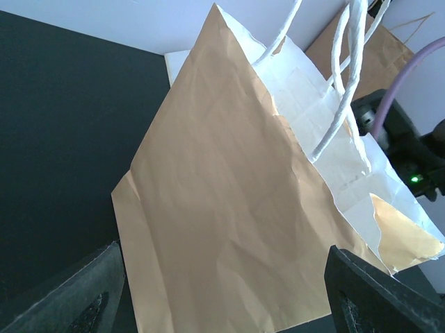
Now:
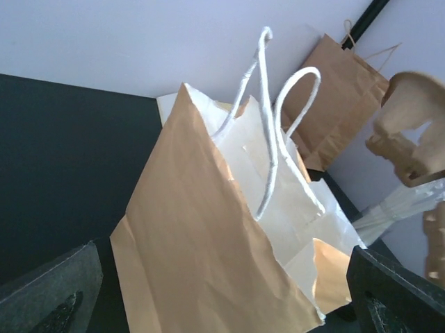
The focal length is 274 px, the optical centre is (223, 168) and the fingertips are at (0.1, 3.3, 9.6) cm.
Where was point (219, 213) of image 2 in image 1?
[256, 157]
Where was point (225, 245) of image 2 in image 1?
[261, 196]
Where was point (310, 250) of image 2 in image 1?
[367, 206]
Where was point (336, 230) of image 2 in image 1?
[386, 191]
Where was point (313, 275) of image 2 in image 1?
[375, 233]
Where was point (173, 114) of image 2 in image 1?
[198, 45]
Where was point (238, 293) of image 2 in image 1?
[274, 252]
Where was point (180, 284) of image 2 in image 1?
[194, 243]
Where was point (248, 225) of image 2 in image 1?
[299, 169]
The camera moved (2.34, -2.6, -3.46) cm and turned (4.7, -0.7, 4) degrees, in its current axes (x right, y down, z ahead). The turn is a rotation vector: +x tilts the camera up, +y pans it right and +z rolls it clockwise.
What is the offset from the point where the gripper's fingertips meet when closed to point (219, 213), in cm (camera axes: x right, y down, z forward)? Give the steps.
Same point in image 1: (256, 157)
Lens distortion: small
With the camera's turn undone = (256, 157) rotated by (-4.7, 0.7, -4) degrees = (259, 177)
Parallax in x = 259 − 219 = 40 px
Pixels from centre = 259 − 223 = 36 px
Depth = (focal length × move right − pixels from centre × move ahead) ÷ parallax = (274 × 2.34 − 36 × (-3.46)) ÷ 40 = (641.16 − (-124.56)) ÷ 40 = 765.72 ÷ 40 = 19.1 cm
Right of the camera = (x − centre x) × depth ÷ focal length = (219 − 223) × 19.1 ÷ 274 = -0.3 cm
Down from the camera = (y − centre y) × depth ÷ focal length = (213 − 168) × 19.1 ÷ 274 = 3.1 cm
From the fingertips = (right, down, depth) − fingertips = (-0.3, 3.1, 19.1) − (0.1, 3.3, 9.6) = (-0.4, -0.2, 9.5) cm
If I closed now, would that point be between the fingertips? no
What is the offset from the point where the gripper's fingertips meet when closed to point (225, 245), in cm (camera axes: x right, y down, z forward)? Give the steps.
Same point in image 1: (261, 196)
Lens distortion: small
With the camera's turn undone = (261, 196) rotated by (-4.7, 0.7, -4) degrees = (268, 216)
Parallax in x = 268 − 225 = 43 px
Pixels from centre = 268 − 223 = 45 px
Depth = (focal length × move right − pixels from centre × move ahead) ÷ parallax = (274 × 2.34 − 45 × (-3.46)) ÷ 43 = (641.16 − (-155.7)) ÷ 43 = 796.86 ÷ 43 = 18.5 cm
Right of the camera = (x − centre x) × depth ÷ focal length = (225 − 223) × 18.5 ÷ 274 = 0.1 cm
Down from the camera = (y − centre y) × depth ÷ focal length = (245 − 168) × 18.5 ÷ 274 = 5.2 cm
From the fingertips = (right, down, depth) − fingertips = (0.1, 5.2, 18.5) − (0.1, 3.3, 9.6) = (0.0, 1.9, 8.9) cm
If I closed now, would that point be between the fingertips? no
